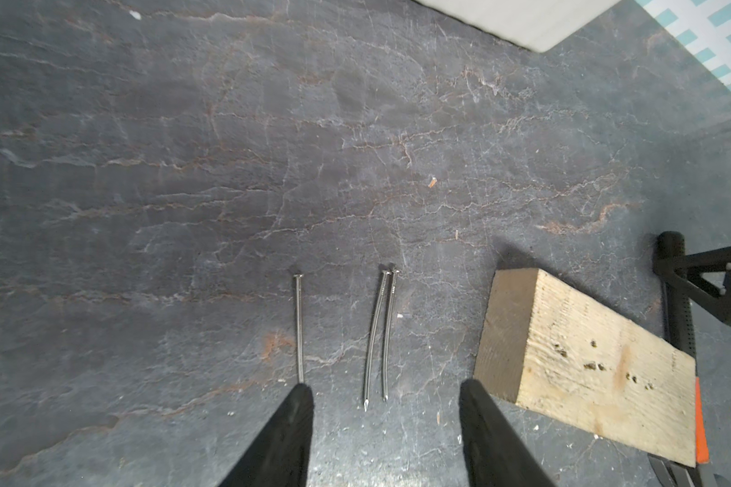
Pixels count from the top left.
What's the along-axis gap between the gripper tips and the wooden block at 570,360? 7.7cm.
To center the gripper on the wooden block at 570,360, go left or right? Right.
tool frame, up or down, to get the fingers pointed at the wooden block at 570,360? Down.
